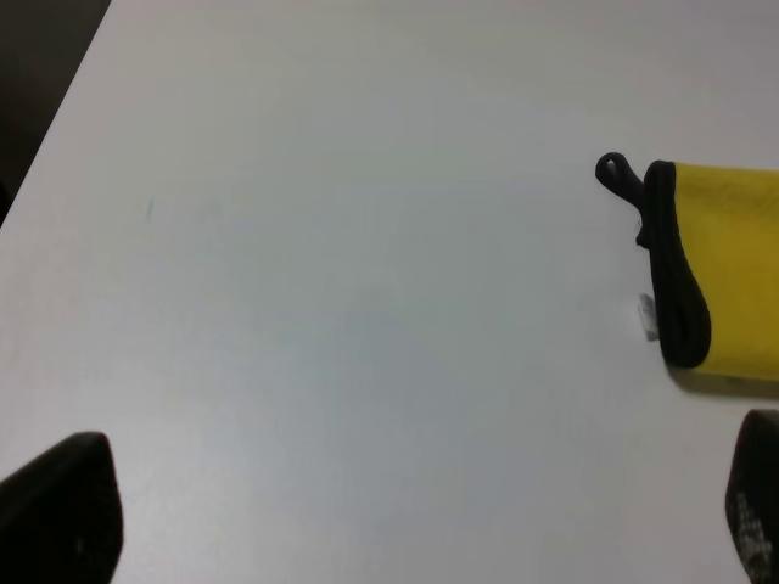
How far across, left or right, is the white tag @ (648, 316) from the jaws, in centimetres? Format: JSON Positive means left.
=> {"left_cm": -13.2}
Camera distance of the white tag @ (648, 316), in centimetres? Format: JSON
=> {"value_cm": 39.3}
